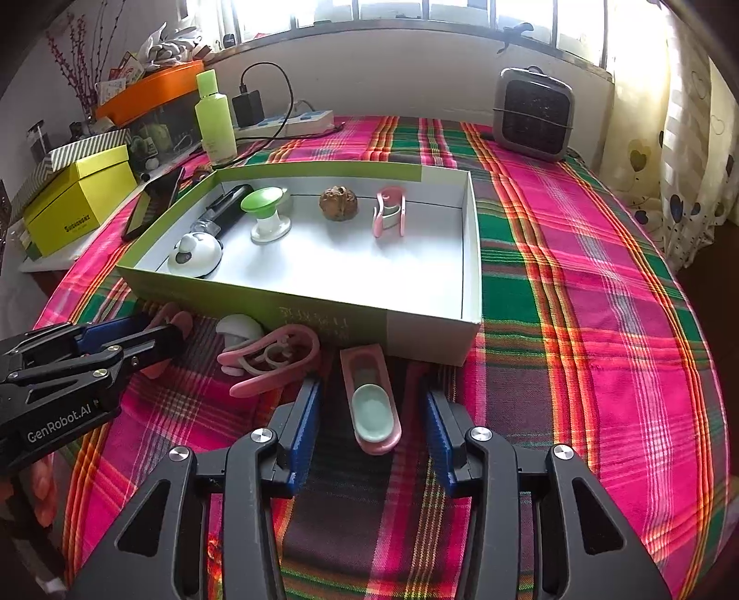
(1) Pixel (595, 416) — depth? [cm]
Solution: 10.5 cm.
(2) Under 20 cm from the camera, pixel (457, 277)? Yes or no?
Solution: Yes.
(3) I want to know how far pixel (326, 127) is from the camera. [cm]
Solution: 39.9 cm.
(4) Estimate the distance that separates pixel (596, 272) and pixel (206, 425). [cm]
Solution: 27.6 cm.
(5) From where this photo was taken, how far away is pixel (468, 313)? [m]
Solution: 0.135 m.
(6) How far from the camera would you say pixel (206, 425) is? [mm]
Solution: 118 mm.
